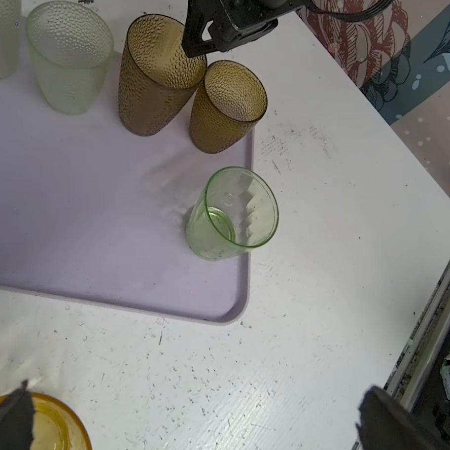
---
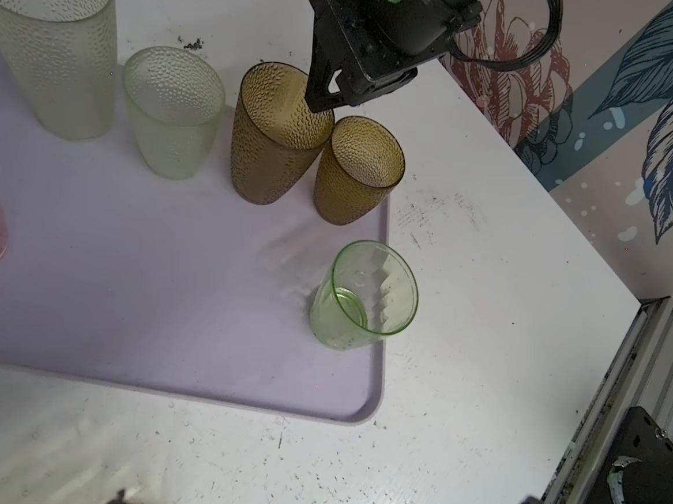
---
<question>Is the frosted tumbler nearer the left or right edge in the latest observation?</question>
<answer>Left.</answer>
